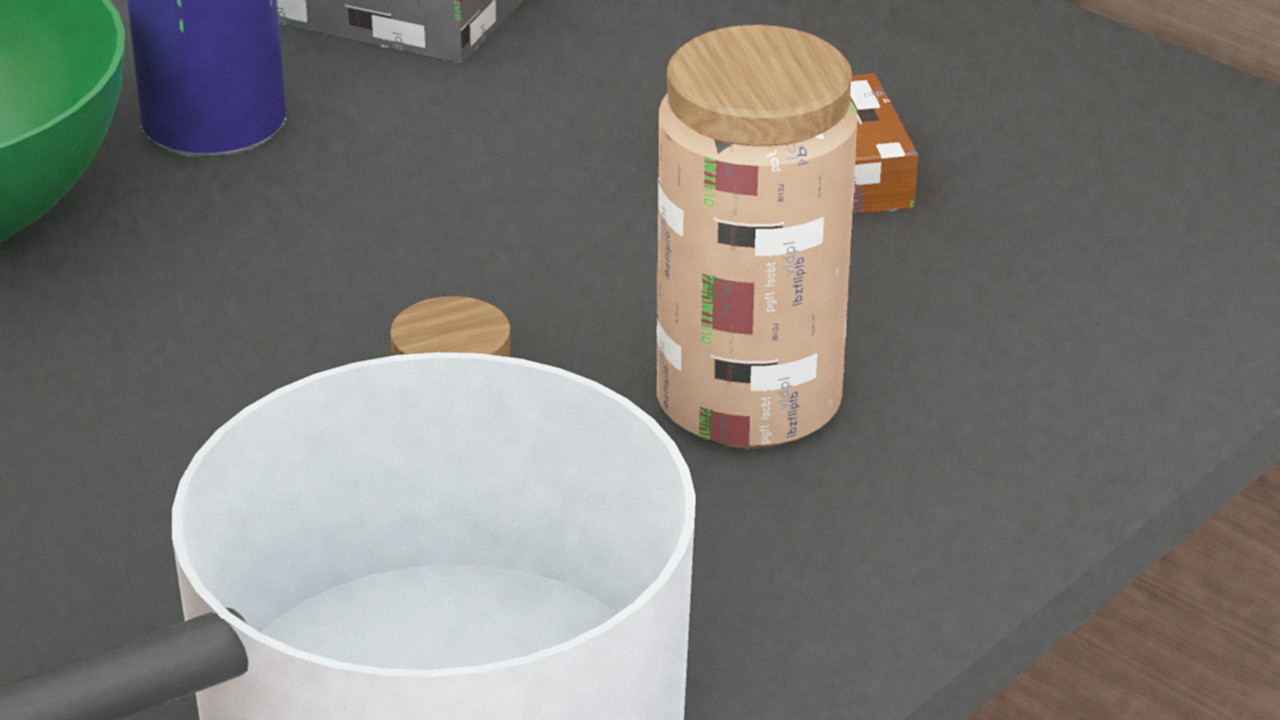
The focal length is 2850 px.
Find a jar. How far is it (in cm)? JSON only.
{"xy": [754, 234], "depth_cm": 104.7}
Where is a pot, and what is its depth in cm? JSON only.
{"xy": [415, 558], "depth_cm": 104.3}
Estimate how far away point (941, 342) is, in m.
1.171
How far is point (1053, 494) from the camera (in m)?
1.088
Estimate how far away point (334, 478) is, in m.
1.011
